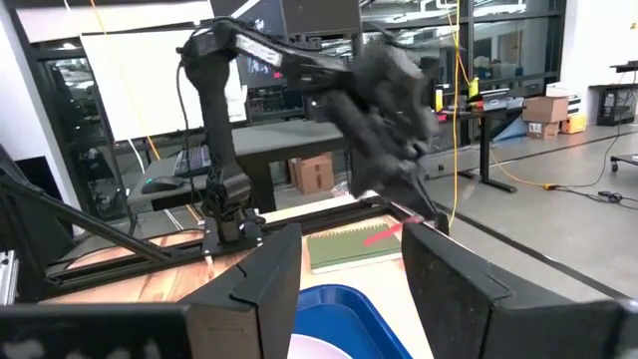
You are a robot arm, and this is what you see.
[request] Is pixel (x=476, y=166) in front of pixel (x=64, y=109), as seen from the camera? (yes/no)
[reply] no
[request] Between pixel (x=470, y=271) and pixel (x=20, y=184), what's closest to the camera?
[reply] pixel (x=470, y=271)
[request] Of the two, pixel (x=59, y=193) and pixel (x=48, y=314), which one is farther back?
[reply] pixel (x=59, y=193)
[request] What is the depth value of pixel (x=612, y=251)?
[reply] 1.81 metres
